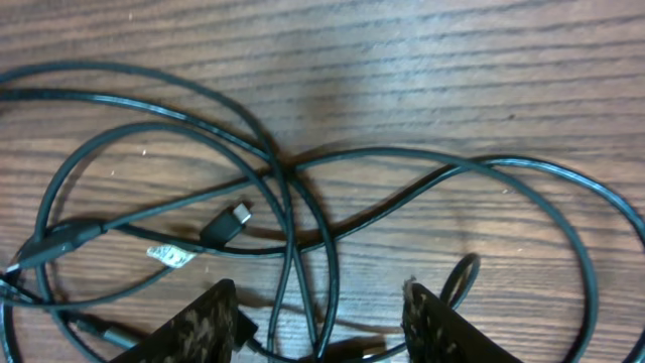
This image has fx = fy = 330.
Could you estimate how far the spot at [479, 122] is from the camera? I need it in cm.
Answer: 14 cm
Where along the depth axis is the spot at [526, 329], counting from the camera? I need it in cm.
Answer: 17 cm
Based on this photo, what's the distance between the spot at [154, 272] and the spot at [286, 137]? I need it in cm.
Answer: 10 cm
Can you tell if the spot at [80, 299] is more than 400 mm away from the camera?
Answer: Nope
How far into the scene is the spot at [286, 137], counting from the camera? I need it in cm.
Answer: 15 cm
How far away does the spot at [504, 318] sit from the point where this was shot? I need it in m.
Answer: 0.17 m
